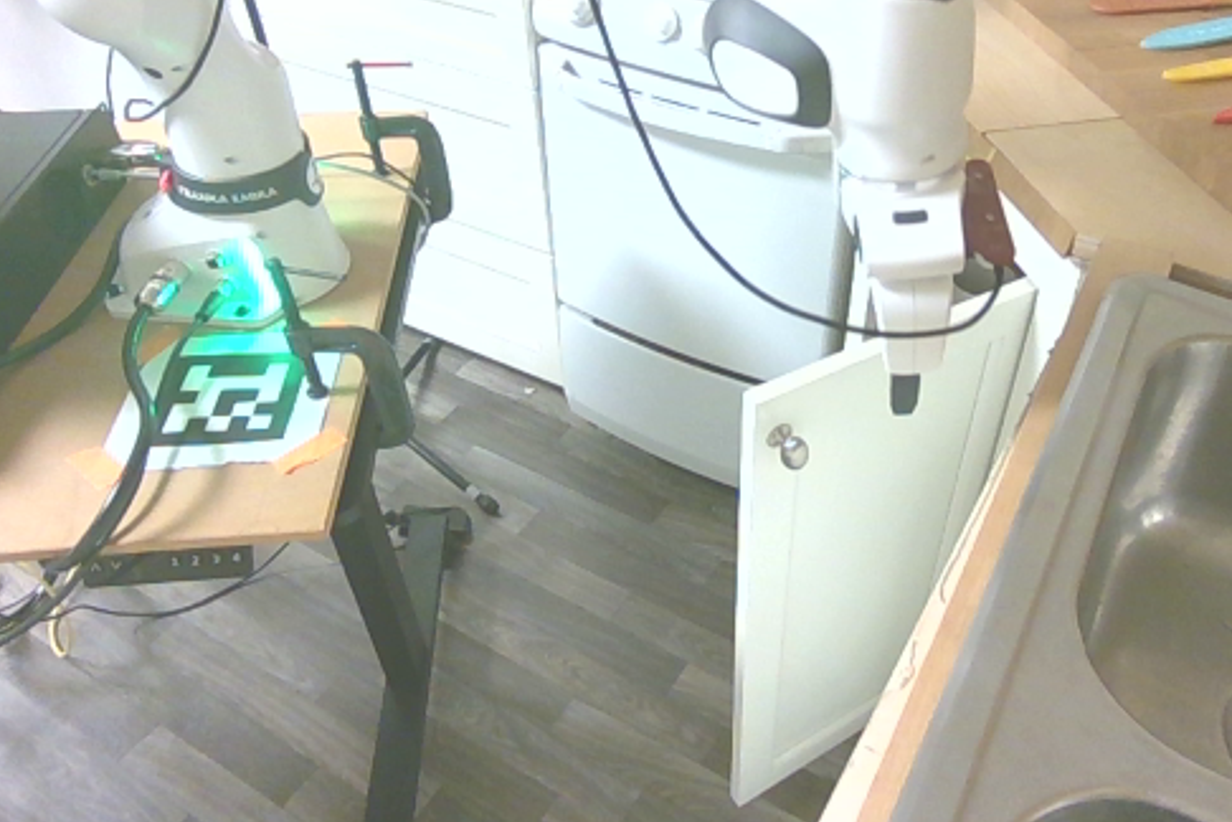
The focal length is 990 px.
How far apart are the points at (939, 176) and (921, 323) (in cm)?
9.3
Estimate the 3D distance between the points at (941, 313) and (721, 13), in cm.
23.3
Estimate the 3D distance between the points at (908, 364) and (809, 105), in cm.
18.1
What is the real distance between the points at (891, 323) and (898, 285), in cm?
2.5
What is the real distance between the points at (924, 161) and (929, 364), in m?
0.135
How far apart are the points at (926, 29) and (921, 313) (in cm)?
17.7
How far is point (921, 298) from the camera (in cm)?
62.5
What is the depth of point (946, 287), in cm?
62.4
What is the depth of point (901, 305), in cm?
62.7
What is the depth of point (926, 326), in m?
0.634
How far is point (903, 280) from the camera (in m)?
0.627
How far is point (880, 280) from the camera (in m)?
0.629
